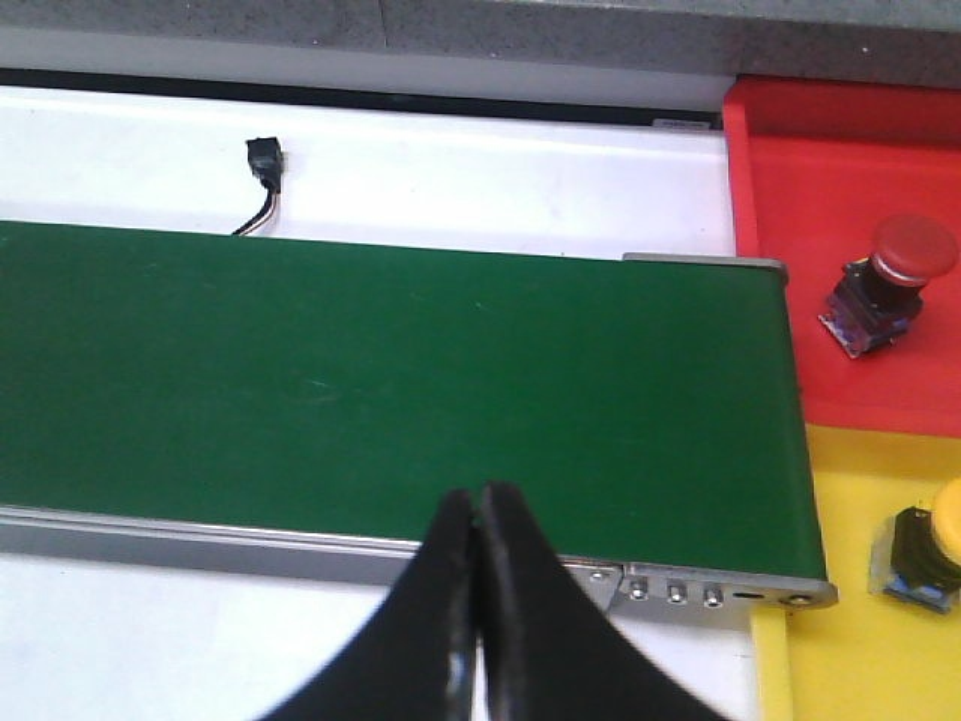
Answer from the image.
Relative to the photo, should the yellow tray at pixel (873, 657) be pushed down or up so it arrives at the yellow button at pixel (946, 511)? Up.
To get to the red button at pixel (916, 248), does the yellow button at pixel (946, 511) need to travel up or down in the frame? Up.
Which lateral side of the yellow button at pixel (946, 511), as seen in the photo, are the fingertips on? Left.
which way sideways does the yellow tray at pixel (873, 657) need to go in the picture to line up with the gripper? Left.
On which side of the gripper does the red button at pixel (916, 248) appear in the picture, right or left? Right.
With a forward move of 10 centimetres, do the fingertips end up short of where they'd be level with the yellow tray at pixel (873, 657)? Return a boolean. True
